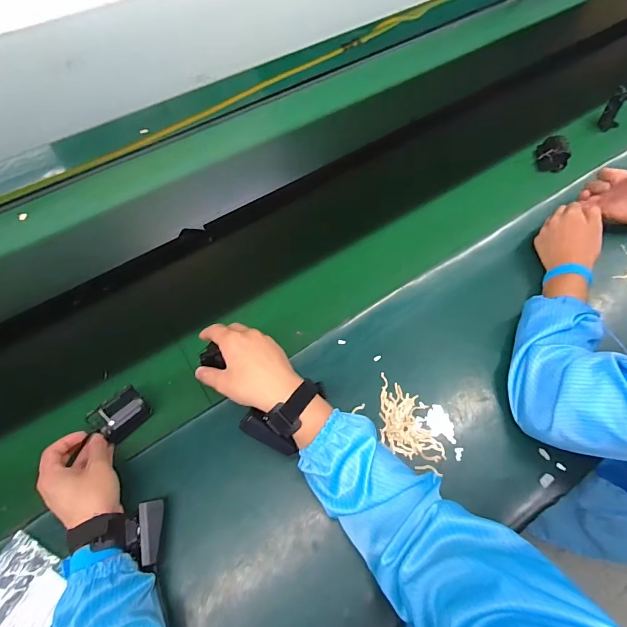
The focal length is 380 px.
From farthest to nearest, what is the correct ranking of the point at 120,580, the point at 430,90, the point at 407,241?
the point at 430,90 > the point at 407,241 > the point at 120,580

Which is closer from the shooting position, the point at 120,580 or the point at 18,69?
the point at 18,69

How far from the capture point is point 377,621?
40.8 cm

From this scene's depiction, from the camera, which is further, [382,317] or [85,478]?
[382,317]

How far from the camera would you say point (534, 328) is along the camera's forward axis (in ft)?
1.733

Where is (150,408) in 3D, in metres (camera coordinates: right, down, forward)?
(-0.235, 0.137, 0.546)

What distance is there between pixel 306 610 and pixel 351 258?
21.95 inches

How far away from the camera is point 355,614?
41.7 centimetres

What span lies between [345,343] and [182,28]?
491 mm

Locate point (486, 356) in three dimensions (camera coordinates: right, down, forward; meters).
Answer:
(0.267, 0.065, 0.581)

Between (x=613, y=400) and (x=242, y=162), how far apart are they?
93.5cm

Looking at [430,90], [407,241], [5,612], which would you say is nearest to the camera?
[5,612]

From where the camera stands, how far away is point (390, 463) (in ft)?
1.327

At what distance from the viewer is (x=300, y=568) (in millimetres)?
452

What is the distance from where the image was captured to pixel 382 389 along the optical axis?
55.2 centimetres

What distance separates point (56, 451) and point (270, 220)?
518mm

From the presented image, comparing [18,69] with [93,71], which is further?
[93,71]

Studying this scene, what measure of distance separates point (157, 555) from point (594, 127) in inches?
45.68

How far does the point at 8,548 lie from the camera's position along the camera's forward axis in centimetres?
45.8

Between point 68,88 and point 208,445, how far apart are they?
17.70 inches

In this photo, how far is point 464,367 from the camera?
573 mm

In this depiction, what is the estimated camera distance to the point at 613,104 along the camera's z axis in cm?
81.6

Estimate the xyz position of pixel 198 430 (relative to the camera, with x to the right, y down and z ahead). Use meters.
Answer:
(-0.160, 0.163, 0.526)
